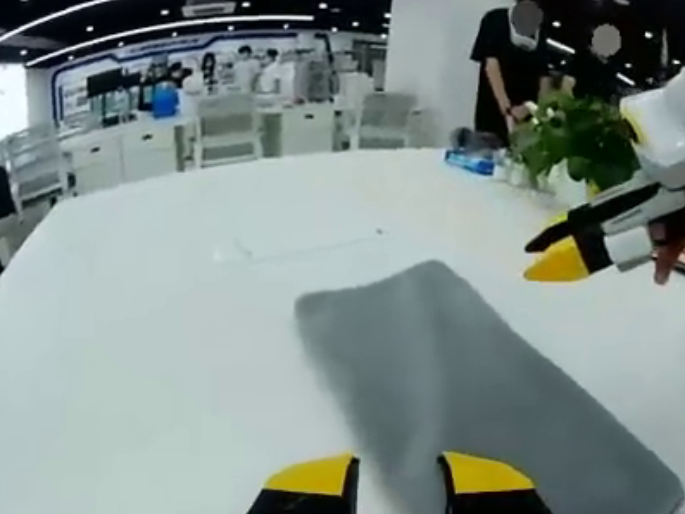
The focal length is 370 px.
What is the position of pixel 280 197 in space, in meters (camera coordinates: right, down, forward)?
(-0.123, -0.115, 0.702)

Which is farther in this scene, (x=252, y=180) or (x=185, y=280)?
(x=252, y=180)

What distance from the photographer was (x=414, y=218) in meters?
0.613

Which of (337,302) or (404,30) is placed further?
(404,30)

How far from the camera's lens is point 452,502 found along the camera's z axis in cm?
7.2

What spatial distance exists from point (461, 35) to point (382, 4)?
3217 millimetres

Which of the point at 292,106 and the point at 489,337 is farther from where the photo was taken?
the point at 292,106

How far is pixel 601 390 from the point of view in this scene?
0.837 ft

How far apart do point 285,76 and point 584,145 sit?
3543 mm

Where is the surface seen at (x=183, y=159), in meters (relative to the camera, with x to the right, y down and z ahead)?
(-1.198, -0.728, 2.481)

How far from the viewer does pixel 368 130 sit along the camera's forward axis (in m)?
2.757

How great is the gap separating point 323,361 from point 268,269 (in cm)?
17.7

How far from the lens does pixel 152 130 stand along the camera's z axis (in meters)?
2.202

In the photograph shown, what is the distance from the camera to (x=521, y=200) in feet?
2.450

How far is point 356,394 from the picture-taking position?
27.3 centimetres

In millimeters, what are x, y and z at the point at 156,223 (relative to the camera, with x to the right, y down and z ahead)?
(-344, -67, 608)

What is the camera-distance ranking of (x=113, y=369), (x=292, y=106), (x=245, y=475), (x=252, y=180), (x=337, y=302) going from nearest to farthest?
(x=245, y=475), (x=113, y=369), (x=337, y=302), (x=252, y=180), (x=292, y=106)

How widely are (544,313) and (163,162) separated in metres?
2.575

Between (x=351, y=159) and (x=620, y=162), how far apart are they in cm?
69.2

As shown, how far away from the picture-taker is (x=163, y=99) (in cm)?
279.2

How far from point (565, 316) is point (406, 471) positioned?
0.905 ft

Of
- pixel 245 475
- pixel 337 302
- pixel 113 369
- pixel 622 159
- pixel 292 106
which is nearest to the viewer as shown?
pixel 245 475

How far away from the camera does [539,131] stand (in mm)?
720
